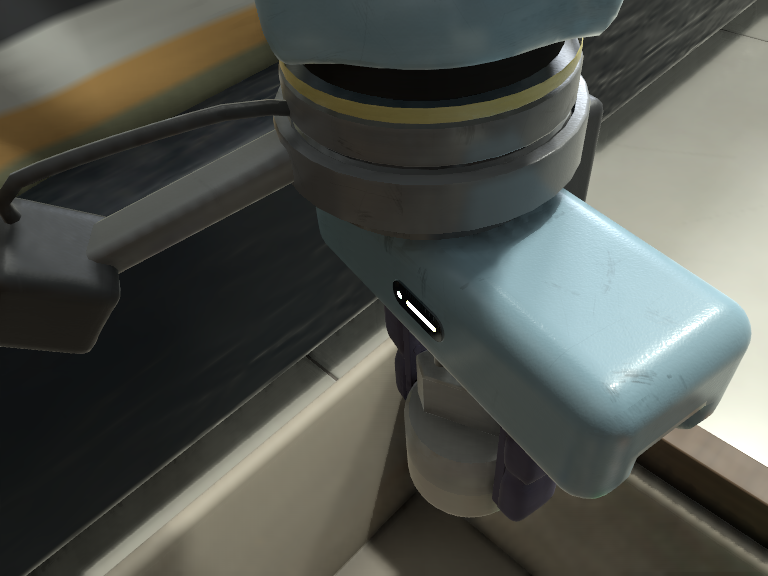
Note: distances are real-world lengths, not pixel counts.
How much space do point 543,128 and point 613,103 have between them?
741 mm

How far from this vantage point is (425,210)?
12.7 cm

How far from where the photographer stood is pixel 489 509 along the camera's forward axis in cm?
21.1

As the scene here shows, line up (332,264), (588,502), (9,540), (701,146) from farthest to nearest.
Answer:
(701,146) → (332,264) → (9,540) → (588,502)

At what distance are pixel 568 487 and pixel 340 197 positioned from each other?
72mm

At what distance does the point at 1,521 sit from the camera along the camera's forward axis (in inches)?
16.48

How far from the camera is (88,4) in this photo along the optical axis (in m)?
0.369

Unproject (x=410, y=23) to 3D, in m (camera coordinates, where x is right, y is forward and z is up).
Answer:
(0.004, 0.105, 0.042)

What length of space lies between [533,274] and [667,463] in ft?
0.599

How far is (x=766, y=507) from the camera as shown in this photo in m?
0.246

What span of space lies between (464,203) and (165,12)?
0.351 meters

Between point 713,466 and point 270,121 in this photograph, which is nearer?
point 713,466

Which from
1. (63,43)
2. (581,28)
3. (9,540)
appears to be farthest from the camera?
(9,540)

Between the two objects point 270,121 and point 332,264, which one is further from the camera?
point 332,264

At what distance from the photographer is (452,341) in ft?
0.464

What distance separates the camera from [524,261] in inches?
5.27

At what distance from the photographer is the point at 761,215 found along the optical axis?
760 millimetres

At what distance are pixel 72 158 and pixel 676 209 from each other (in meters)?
0.769

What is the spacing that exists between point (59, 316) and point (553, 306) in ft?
0.324

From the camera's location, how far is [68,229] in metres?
0.138

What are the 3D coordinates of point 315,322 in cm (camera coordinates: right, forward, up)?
(-5.9, 56.4, -2.9)

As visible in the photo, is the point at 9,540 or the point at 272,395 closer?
the point at 9,540

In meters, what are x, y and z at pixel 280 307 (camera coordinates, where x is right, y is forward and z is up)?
(-0.082, 0.520, -0.015)
